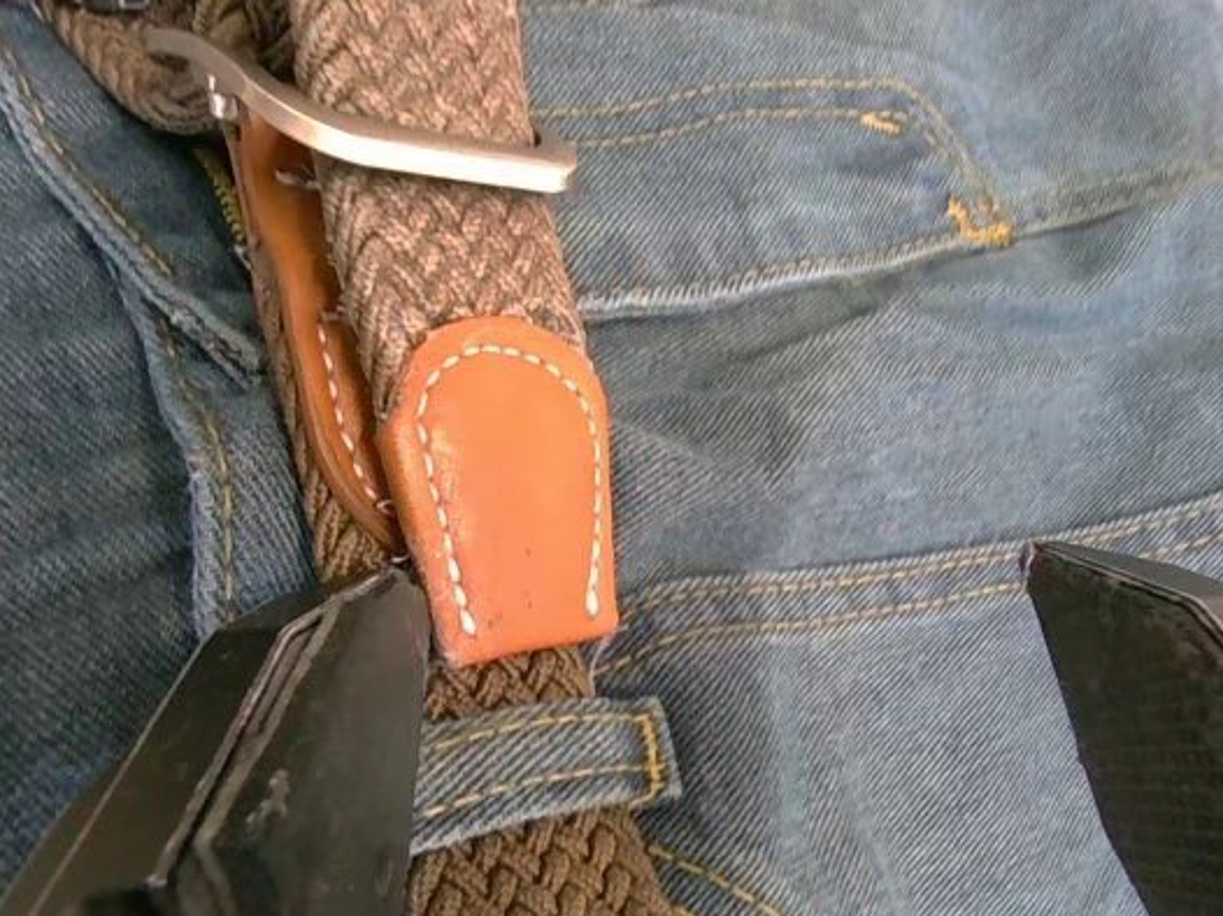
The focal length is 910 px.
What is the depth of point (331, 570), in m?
0.101
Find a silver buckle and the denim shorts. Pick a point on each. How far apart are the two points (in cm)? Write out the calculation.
Silver buckle: at (363, 140), depth ≈ 9.7 cm
Denim shorts: at (959, 280), depth ≈ 18.4 cm
Offset across the image ≈ 9.4 cm
Depth offset = 18.4 - 9.7 = 8.7 cm
Distance = sqrt(offset across the image^2 + depth offset^2) = sqrt(9.4^2 + 8.7^2) = 12.8 cm
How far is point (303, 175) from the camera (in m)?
0.106
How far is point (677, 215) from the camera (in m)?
0.153
